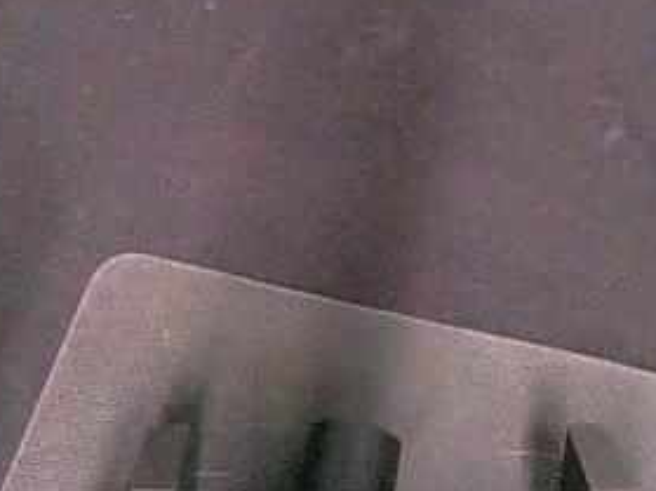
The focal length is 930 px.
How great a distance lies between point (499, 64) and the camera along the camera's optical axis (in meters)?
0.254

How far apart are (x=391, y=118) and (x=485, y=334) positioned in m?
0.064

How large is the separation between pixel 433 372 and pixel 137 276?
0.236 ft

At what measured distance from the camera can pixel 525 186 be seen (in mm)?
235

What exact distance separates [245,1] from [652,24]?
0.386 ft

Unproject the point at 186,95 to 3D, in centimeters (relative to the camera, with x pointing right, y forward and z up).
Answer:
(-3.7, 24.4, 4.0)

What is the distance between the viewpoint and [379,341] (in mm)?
214

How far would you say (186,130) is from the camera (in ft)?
0.785

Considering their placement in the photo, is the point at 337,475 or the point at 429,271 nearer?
the point at 337,475

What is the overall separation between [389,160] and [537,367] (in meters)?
0.064

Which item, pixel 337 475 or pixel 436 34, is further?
pixel 436 34

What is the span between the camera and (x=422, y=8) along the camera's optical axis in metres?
0.262

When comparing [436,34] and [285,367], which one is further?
[436,34]

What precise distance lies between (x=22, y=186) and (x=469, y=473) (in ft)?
0.414

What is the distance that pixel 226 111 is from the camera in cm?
24.2

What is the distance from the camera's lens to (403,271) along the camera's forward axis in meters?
0.223

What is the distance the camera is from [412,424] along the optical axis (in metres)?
0.205

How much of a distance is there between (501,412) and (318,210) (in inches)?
2.55

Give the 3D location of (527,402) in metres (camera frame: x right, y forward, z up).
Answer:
(0.044, 0.208, -0.035)

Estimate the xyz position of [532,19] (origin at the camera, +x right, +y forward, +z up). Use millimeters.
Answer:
(59, 262, 65)

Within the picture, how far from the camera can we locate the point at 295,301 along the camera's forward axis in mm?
218
